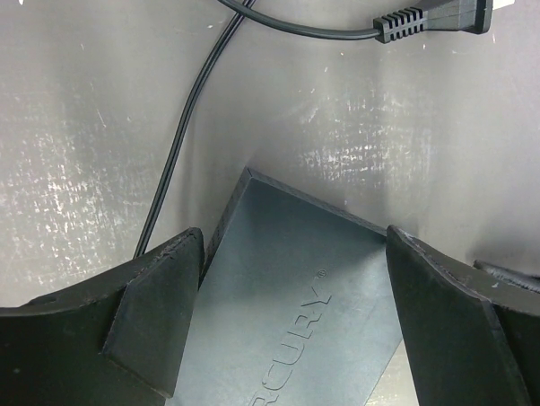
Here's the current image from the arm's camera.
Q: Lateral shift needed to align the end effector with the plug in centimetres? Digits only. Positive means right.
A: 6.4
Q: Quick check: fingertips to the plug, along the approach axis, how far in centimetres? Digits only.
A: 6.0
